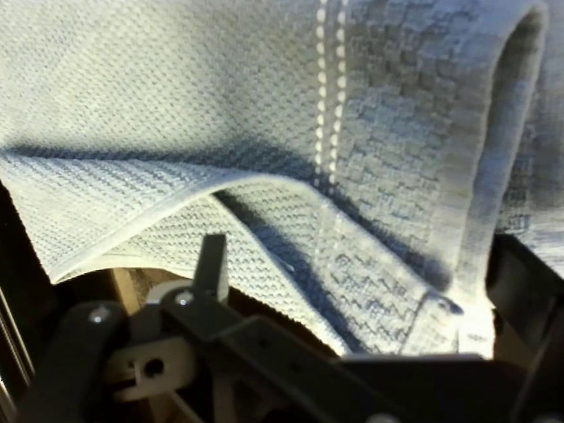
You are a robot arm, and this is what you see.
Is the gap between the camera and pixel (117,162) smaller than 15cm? no
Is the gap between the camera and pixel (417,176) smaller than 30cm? yes
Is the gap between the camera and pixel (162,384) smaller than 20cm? yes
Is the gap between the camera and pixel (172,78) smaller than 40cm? yes
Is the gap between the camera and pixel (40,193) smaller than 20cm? no
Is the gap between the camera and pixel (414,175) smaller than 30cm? yes
